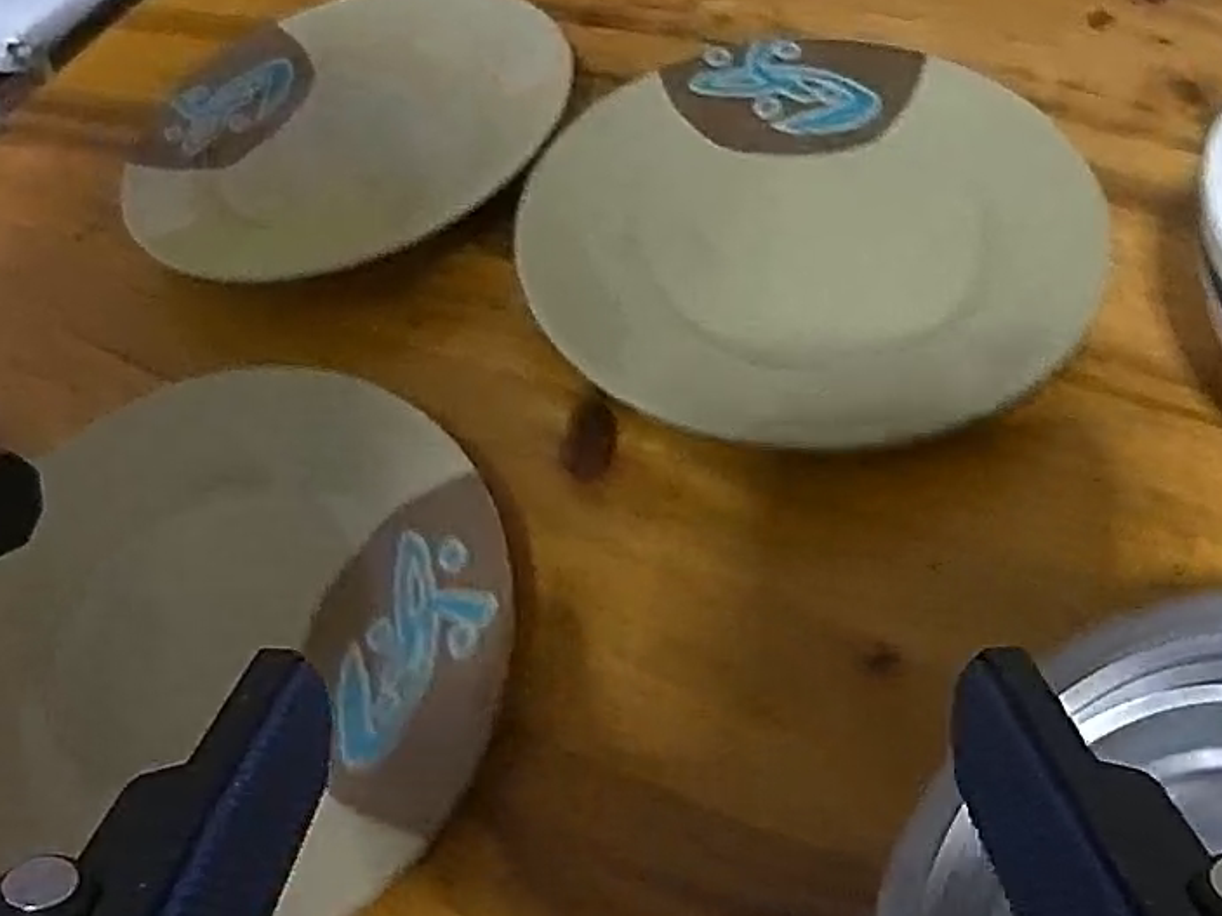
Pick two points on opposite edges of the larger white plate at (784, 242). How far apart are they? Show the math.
Actual size ≈ 14.8 cm
Opposite edges: (517, 244), (1106, 244)
Apparent size = 1106 − 517 = 589 px
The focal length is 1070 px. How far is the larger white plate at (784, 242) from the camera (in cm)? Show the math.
Depth = focal length × actual size ÷ apparent size = 1070 × 14.8 ÷ 589 = 26.9 cm
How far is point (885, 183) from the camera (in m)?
0.280
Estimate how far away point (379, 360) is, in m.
0.277
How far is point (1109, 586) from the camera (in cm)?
20.7
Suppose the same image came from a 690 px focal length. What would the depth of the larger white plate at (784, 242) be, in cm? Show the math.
Depth = focal length × actual size ÷ apparent size = 690 × 14.8 ÷ 589 = 17.3 cm
